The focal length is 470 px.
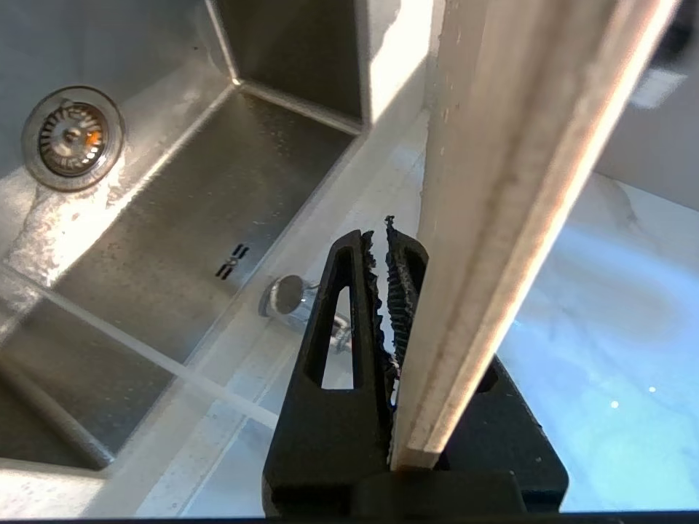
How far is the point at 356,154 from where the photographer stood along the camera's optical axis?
62.3 cm

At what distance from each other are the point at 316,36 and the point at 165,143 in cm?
23.6

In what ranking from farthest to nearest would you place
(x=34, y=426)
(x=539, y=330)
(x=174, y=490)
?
(x=539, y=330) → (x=174, y=490) → (x=34, y=426)

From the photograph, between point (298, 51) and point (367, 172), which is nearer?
point (298, 51)

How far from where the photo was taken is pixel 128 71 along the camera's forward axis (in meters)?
0.516

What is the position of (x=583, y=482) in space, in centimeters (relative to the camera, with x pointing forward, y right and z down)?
(51.1, 25.2, 23.9)

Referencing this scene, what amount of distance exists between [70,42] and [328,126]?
0.310m

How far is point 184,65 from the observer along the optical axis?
1.899ft

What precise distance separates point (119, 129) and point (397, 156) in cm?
39.1

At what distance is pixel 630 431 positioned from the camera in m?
0.539

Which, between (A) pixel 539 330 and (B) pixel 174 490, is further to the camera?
(A) pixel 539 330

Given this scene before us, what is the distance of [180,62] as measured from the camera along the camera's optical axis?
1.877ft

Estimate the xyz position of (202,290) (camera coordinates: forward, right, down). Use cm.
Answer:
(54.1, -17.2, 3.3)

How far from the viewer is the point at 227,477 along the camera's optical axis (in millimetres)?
527

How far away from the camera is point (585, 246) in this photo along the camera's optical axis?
0.658 m

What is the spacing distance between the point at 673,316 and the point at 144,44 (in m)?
0.717

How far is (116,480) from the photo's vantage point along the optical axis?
45.2cm
